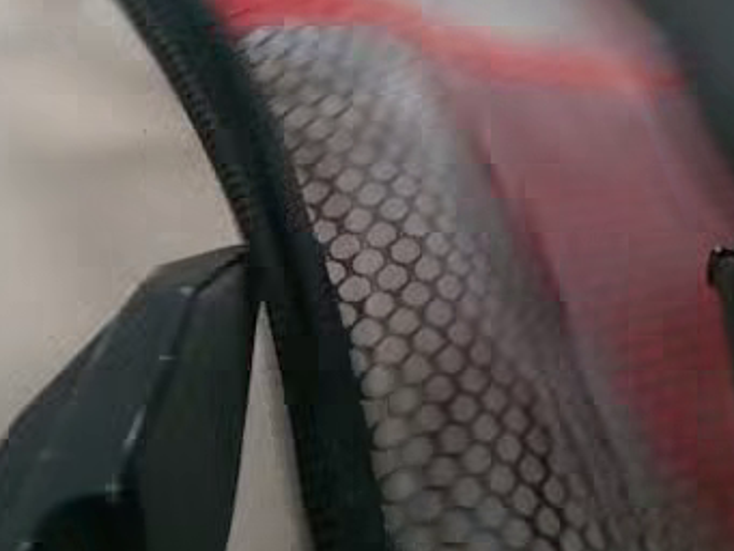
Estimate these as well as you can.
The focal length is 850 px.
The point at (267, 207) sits 9.7 cm from the camera.
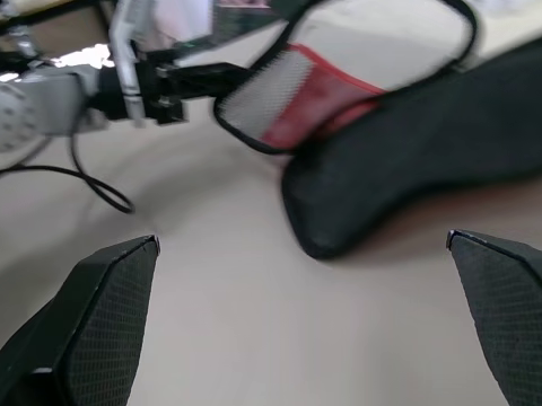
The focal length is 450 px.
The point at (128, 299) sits 8.2 cm from the camera.
